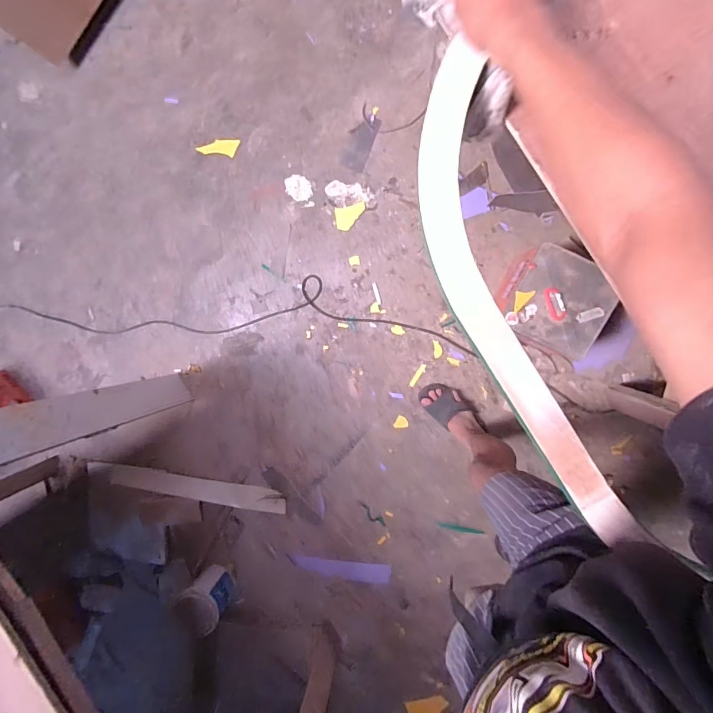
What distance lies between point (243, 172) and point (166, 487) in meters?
1.175

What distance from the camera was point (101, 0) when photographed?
1.314m

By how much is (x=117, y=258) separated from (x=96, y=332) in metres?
0.286

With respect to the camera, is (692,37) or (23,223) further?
(23,223)

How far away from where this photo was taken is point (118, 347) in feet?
4.915

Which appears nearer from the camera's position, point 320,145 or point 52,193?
point 320,145

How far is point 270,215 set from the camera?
1376 millimetres

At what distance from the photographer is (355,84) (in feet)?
4.237

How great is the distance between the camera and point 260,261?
4.578 ft

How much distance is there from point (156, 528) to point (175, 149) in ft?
4.526

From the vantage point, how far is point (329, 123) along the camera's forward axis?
1.310 metres

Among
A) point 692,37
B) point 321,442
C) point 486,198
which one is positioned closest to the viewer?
point 692,37

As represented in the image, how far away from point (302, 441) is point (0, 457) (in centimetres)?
83.3

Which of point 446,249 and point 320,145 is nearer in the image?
point 446,249

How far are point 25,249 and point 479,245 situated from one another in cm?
167.9

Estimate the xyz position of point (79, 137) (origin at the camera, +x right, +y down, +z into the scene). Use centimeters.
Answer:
(-99.0, -78.3, 143.5)

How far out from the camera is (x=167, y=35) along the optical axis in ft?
4.427

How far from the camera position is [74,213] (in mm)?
1462

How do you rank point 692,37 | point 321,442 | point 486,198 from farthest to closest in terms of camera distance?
1. point 321,442
2. point 486,198
3. point 692,37

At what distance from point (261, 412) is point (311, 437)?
0.202m

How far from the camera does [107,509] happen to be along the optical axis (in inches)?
59.49

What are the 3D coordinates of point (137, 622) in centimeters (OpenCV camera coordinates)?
(-83.9, 102.1, 154.2)

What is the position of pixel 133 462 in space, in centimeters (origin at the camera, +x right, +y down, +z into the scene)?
(-83.4, 39.7, 150.4)
